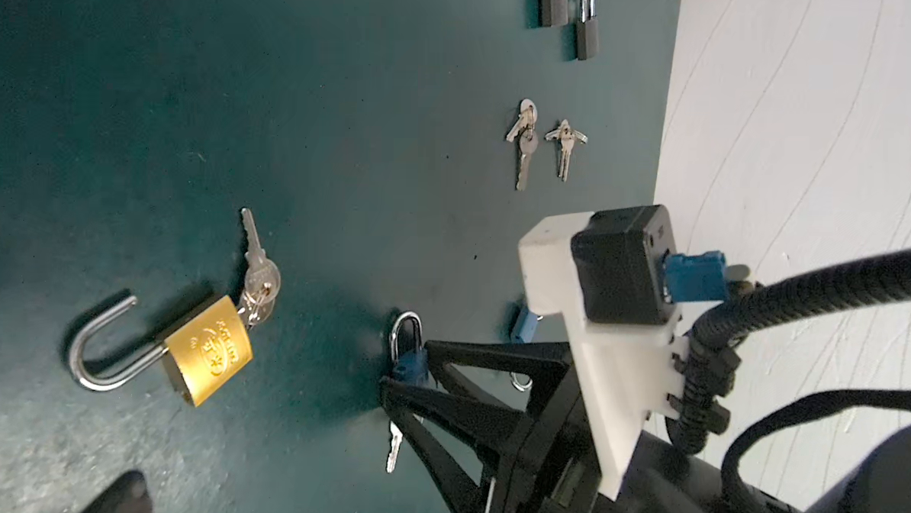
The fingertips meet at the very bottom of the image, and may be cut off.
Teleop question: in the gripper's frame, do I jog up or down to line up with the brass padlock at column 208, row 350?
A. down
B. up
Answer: A
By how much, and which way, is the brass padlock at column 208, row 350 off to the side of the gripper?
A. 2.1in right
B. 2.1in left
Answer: B
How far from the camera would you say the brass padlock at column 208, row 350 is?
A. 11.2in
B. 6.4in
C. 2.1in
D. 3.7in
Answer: B
